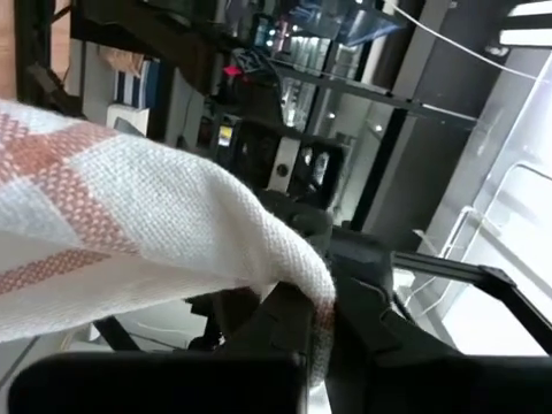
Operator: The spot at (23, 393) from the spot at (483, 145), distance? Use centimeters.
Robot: Approx. 274.0 centimeters
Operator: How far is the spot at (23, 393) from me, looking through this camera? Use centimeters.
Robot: Approx. 3.6 centimeters
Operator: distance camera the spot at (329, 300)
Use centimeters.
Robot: Approx. 8.1 centimeters
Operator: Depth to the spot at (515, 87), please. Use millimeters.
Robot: Approx. 2198 millimeters
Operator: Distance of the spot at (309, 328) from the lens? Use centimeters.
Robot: Approx. 6.7 centimeters
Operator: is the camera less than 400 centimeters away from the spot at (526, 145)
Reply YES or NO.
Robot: YES
